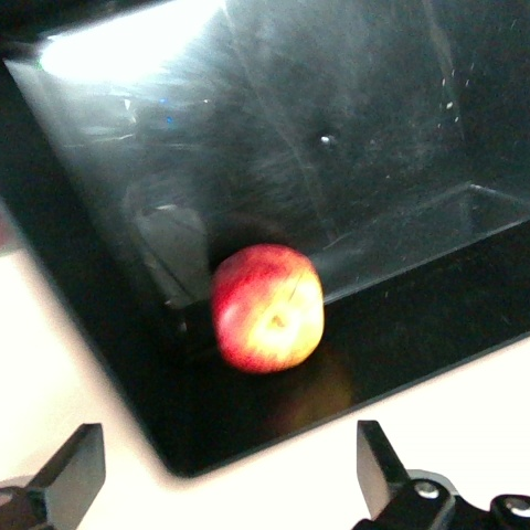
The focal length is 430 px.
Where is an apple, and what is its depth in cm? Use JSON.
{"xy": [267, 289], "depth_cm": 24.0}
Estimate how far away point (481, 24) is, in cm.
26.0
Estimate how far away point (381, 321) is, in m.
0.284
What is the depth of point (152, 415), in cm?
22.6
